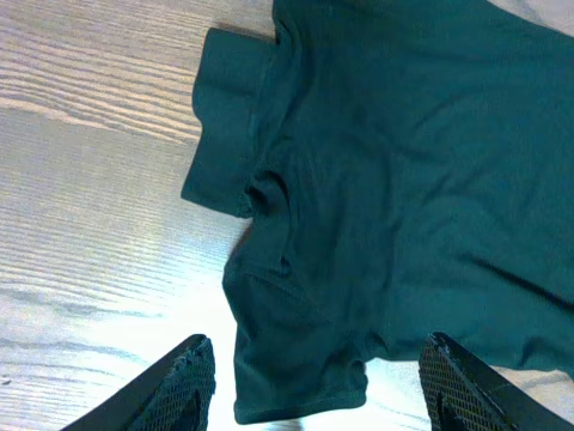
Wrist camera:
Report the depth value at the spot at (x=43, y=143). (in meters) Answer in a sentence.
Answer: It's about 0.431m away.
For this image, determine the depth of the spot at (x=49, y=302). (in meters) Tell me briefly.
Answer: About 0.432m from the camera.
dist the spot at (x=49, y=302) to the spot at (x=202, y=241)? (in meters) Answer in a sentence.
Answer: They're about 0.173m apart.
